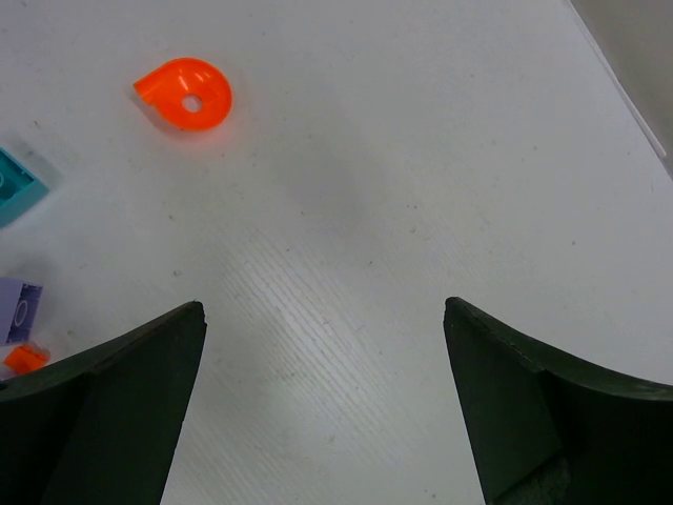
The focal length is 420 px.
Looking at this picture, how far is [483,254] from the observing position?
33.4 cm

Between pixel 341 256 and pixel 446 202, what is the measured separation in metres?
0.10

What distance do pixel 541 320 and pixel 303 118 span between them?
0.25m

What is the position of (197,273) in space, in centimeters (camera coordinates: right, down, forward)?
(-8.7, 1.1, 25.6)

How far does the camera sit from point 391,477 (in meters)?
0.28

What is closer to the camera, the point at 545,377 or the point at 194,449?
the point at 545,377

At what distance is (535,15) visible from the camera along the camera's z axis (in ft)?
1.31

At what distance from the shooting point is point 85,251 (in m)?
0.24

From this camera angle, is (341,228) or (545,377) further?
(341,228)

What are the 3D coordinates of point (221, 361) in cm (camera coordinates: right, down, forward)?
(-7.1, 6.4, 25.3)

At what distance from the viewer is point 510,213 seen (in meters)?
0.35

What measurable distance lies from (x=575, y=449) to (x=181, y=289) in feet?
0.75

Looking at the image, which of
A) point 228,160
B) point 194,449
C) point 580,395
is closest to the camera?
point 580,395

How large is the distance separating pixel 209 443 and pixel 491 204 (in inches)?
10.78

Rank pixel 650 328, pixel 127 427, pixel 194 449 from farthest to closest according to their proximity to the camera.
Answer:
1. pixel 650 328
2. pixel 194 449
3. pixel 127 427

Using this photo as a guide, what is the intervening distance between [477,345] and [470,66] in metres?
0.32

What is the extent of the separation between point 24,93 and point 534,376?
294 mm

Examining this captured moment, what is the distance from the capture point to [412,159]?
324 mm

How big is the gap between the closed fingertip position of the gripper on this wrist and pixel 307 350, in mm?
131

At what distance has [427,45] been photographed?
0.35m

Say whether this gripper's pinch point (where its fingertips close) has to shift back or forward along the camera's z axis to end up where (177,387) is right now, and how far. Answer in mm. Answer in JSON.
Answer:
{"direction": "back", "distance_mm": 25}

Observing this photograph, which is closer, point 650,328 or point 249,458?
point 249,458

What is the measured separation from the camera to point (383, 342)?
0.957ft

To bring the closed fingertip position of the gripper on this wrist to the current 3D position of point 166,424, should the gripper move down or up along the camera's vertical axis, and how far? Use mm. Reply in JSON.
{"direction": "down", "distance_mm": 28}

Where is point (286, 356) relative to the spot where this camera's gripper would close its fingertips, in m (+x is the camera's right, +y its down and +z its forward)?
(-0.028, 0.045, 0.118)

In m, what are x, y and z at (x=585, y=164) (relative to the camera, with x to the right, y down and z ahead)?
(0.236, -0.087, 0.393)

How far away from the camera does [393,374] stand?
29.1cm
